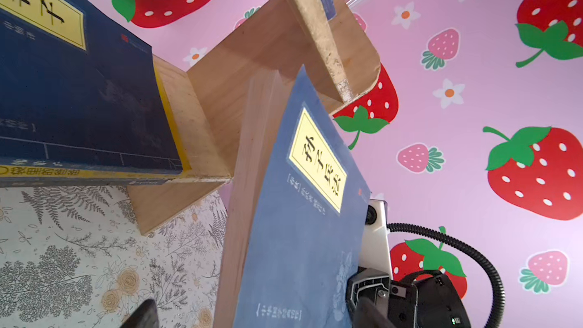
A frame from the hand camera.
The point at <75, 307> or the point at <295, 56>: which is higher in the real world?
point at <295, 56>
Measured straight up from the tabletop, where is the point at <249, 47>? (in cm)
33.4
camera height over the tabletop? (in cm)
40.8
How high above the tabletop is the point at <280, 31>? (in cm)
38.8
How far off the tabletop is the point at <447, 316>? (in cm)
39.8
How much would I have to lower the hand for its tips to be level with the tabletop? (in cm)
35.3
